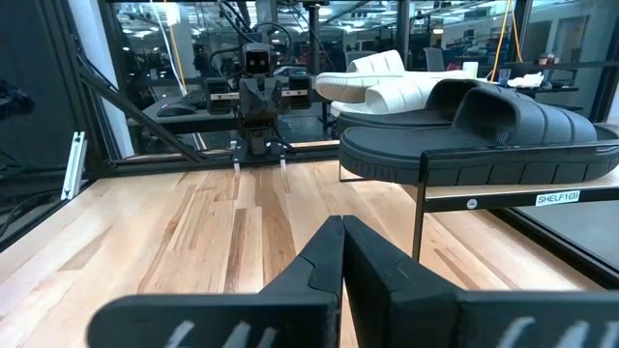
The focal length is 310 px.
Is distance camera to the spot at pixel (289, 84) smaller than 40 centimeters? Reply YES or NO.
NO.
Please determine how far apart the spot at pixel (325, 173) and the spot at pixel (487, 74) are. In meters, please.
About 2.671 meters.
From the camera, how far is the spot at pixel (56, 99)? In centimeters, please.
About 64.6 centimeters.
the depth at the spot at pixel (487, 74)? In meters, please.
About 2.725 meters.
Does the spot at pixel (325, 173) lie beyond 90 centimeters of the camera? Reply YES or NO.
NO.
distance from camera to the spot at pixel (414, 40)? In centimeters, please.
About 407.3 centimeters.
